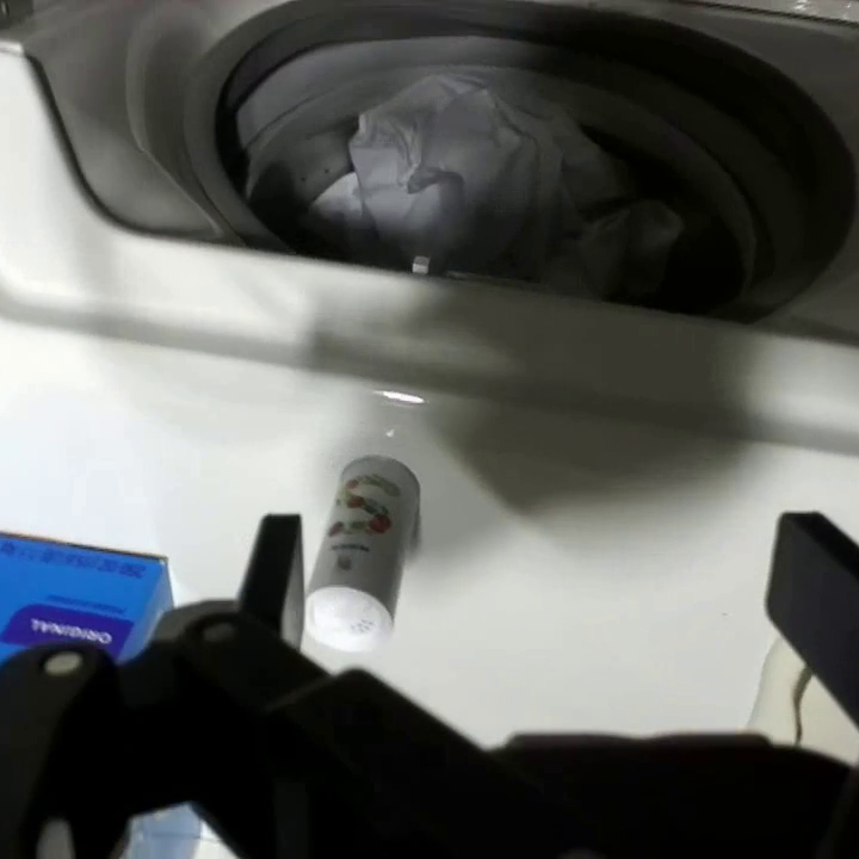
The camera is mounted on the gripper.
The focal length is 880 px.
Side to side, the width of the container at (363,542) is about 38 mm.
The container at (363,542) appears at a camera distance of 384 mm.
